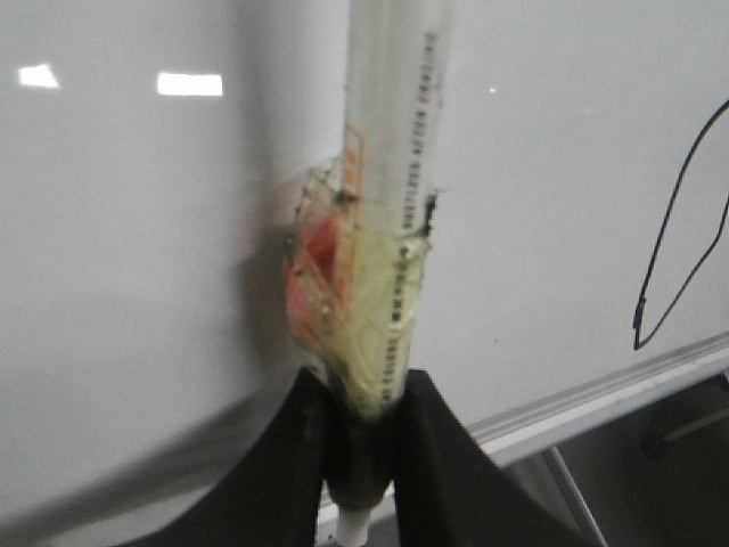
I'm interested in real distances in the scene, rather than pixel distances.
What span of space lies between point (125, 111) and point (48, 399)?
0.054 meters

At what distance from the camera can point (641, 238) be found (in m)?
0.201

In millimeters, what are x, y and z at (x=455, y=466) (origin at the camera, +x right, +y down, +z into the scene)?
(13, 30, 79)

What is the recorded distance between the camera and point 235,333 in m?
0.118

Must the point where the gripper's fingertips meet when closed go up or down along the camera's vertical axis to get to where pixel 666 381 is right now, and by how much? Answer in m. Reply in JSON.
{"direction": "down", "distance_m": 0.022}

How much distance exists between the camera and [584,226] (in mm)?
180

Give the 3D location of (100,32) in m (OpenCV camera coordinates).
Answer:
(-0.042, -0.035, 0.091)

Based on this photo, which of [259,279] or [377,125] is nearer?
[377,125]

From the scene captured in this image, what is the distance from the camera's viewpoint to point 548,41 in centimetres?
14.5

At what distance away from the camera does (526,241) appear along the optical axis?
6.56 inches

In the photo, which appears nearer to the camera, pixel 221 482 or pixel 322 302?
pixel 221 482

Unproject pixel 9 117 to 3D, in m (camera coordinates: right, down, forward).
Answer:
(-0.055, -0.020, 0.087)

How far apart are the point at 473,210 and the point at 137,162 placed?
8.6 cm

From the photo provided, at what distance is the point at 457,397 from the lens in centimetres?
17.1

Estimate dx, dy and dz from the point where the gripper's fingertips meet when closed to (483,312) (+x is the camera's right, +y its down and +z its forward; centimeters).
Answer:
(3.5, -1.5, 5.0)

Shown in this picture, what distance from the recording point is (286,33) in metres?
0.106

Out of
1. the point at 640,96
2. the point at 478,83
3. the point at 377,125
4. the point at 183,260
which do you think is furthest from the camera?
the point at 640,96

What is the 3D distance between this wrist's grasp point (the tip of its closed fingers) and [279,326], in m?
0.026

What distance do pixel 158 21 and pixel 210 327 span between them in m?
0.057

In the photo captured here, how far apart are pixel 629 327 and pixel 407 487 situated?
0.505 ft

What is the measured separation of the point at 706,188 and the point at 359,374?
0.179 meters

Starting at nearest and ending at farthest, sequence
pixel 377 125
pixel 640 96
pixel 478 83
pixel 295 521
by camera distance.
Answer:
pixel 295 521 < pixel 377 125 < pixel 478 83 < pixel 640 96

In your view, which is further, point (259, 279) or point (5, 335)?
point (259, 279)

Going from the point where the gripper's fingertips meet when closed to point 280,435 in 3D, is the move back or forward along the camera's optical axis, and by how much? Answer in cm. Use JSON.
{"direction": "back", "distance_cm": 3.1}

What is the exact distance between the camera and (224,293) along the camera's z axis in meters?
0.113

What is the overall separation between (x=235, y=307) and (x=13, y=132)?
4.9 cm

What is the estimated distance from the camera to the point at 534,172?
0.159 m
